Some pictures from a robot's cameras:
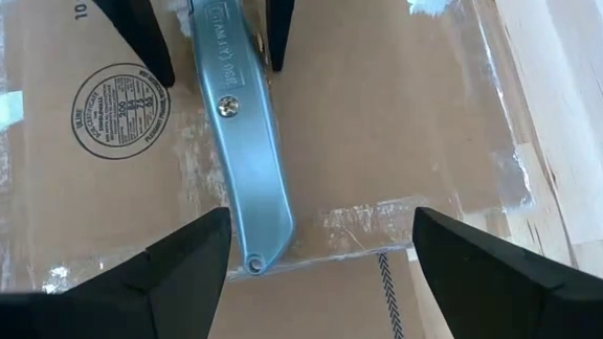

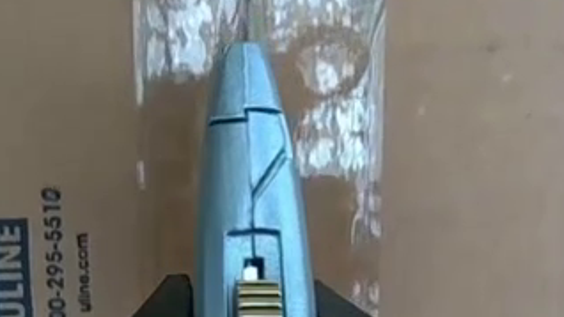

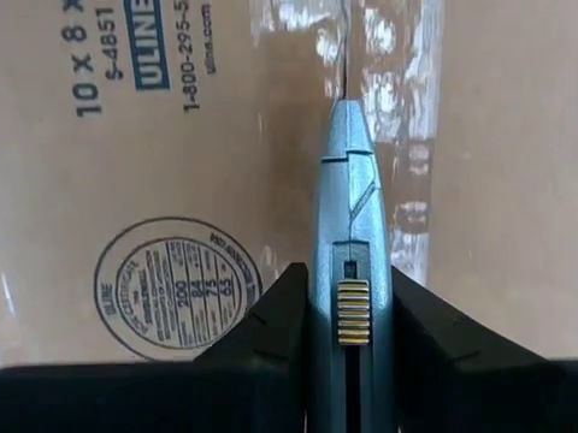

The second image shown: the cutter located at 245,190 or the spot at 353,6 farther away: The spot at 353,6
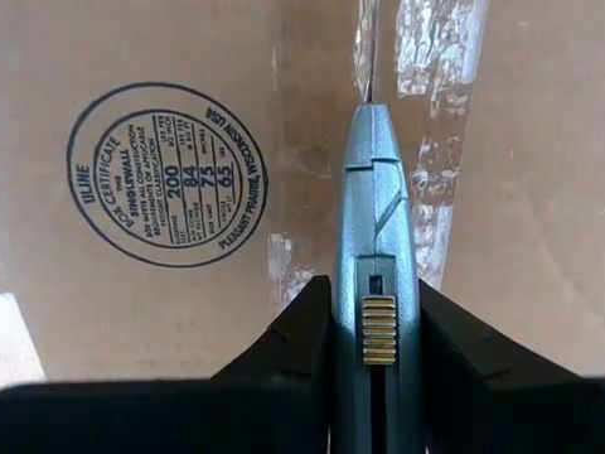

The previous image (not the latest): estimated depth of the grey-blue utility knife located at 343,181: 86 mm
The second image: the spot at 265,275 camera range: 85 mm
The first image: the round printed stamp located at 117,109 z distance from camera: 162 mm
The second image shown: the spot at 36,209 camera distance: 115 mm
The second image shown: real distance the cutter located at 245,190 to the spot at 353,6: 54 mm
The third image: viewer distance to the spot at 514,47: 111 mm
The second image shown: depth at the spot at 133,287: 120 mm
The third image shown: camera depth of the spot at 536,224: 125 mm
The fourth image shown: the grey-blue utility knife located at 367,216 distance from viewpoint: 82 mm
